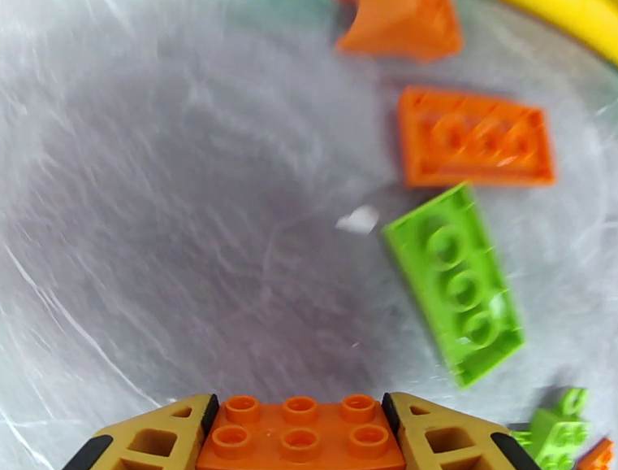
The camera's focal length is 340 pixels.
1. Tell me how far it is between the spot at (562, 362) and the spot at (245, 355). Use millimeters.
144mm
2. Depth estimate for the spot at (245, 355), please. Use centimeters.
11.2cm
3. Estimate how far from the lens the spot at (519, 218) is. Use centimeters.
11.6cm
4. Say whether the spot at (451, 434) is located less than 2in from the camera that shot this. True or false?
false
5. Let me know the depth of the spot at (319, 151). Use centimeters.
11.4cm
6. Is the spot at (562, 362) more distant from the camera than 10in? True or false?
false
